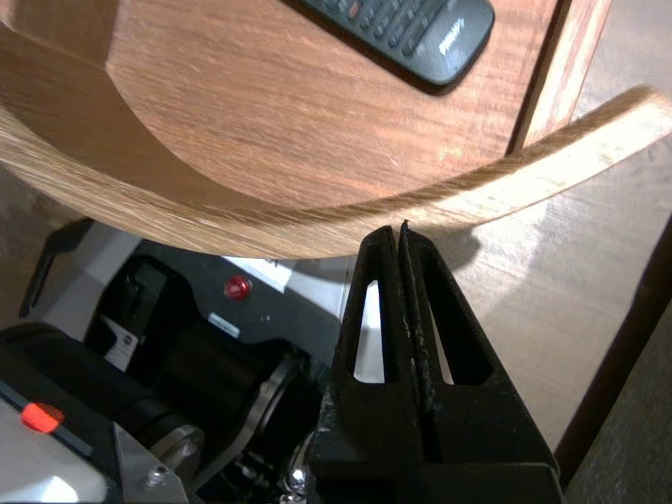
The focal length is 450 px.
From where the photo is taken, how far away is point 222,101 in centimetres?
26.6

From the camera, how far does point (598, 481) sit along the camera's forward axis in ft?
1.558

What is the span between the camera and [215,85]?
267 millimetres

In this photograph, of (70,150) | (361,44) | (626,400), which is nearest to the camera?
(70,150)

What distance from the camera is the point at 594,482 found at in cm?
48.3

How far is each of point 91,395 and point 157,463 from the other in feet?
0.312

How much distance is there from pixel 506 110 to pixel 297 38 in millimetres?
122

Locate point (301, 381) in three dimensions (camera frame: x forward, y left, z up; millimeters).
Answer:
(581, 44, -167)

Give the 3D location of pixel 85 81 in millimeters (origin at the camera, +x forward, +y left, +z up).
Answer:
(259, 143, 97)

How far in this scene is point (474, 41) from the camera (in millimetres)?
220

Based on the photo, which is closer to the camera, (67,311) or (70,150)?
(70,150)

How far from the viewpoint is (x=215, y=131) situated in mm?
268

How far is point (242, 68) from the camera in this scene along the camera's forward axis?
0.263 metres

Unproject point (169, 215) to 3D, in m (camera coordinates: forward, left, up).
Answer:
(0.159, 0.058, 0.013)

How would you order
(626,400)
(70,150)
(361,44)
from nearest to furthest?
(70,150)
(361,44)
(626,400)

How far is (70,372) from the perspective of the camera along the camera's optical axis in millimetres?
327

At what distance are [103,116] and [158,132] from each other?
34 millimetres

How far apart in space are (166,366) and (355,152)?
0.468 metres

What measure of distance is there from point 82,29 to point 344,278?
312 millimetres

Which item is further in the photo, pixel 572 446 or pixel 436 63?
pixel 572 446

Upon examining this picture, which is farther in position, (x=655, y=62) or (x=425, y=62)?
(x=655, y=62)

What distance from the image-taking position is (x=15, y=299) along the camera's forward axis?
0.939m

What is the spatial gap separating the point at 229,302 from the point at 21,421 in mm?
289
